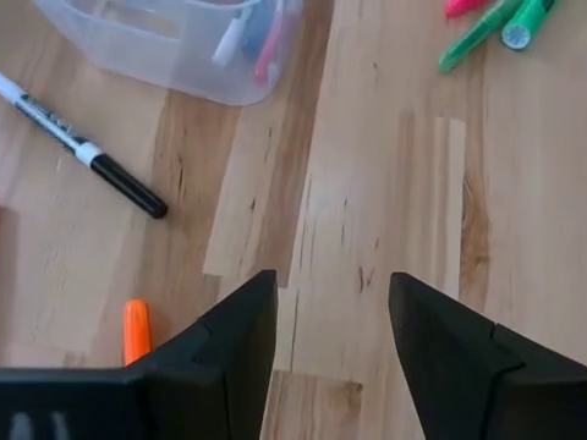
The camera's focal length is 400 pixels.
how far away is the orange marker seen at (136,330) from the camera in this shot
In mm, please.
About 188 mm
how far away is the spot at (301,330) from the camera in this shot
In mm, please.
About 194 mm
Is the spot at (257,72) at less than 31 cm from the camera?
Yes
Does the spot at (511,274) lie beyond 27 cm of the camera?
No
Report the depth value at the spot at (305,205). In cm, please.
About 21 cm
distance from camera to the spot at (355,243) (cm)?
About 21 cm
